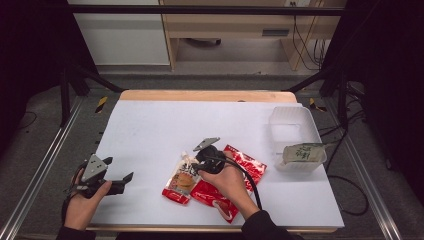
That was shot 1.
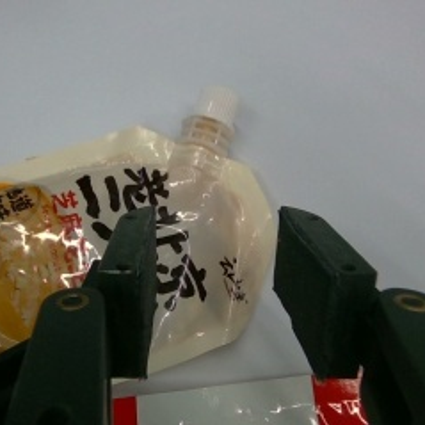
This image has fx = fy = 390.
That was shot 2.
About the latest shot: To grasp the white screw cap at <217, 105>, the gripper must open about 1.6 cm.
